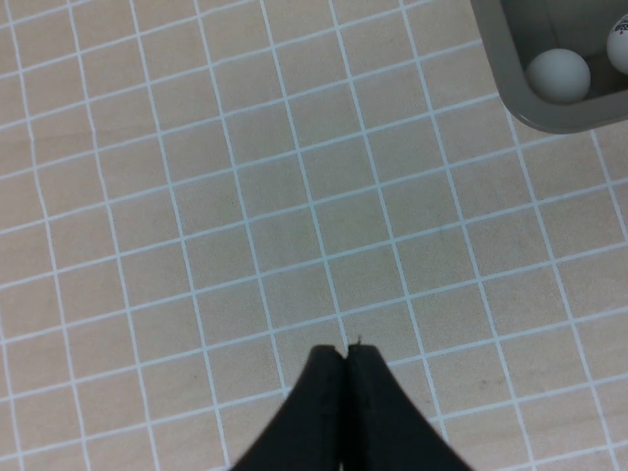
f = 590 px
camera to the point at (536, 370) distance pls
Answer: around 37 cm
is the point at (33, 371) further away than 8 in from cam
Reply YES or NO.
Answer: YES
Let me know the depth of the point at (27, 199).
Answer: around 44 cm
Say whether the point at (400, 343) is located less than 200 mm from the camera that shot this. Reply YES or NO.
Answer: NO
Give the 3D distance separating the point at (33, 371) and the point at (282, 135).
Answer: around 24 cm
